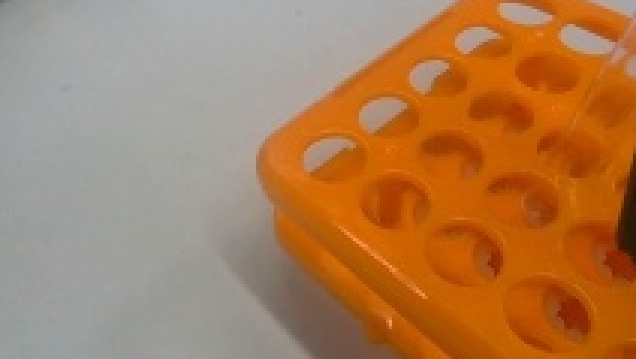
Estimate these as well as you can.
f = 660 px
depth of the spot at [513, 254]
(Unit: millimetres) Answer: Estimated at 163 mm.
which is deeper the spot at [13, 98] or the spot at [574, 297] Answer: It's the spot at [13, 98].
Which sits further from the lens, the spot at [471, 279] or the spot at [79, 107]? Answer: The spot at [79, 107] is more distant.
How far does the camera sit from the spot at [580, 218]? (Unit: millimetres) Answer: The depth is 168 mm.
